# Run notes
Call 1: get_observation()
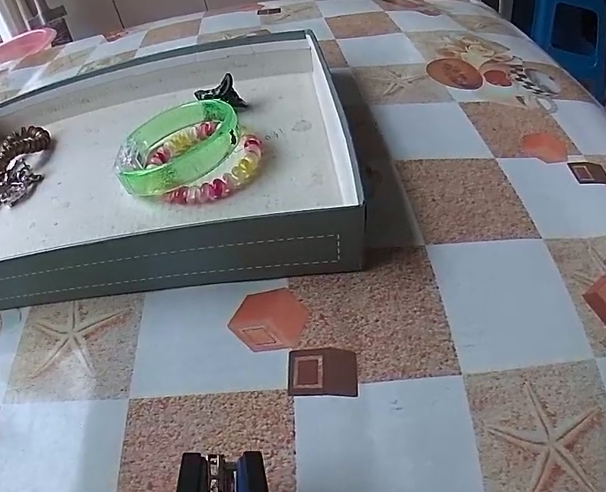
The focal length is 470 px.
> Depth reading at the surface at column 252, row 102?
Roughly 0.311 m
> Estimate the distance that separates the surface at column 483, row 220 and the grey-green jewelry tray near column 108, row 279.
Roughly 0.178 m
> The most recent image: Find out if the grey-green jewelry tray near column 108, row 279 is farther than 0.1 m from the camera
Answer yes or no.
Yes
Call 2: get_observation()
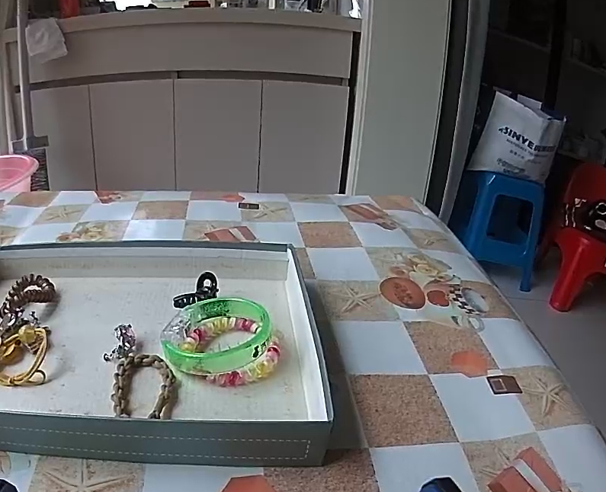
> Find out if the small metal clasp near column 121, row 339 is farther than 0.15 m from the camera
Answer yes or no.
Yes
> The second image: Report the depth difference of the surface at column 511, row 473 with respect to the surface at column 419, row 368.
Roughly -0.086 m
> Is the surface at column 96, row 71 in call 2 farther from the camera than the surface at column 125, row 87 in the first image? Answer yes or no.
Yes
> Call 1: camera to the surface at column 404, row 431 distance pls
Roughly 0.150 m
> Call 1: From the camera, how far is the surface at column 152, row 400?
Roughly 0.164 m
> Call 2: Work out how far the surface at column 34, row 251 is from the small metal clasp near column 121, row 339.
Roughly 0.156 m
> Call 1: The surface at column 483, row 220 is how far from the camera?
Roughly 0.220 m
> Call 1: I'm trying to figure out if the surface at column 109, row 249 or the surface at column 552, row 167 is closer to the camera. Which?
The surface at column 109, row 249
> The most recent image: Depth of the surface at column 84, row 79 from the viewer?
Roughly 1.393 m
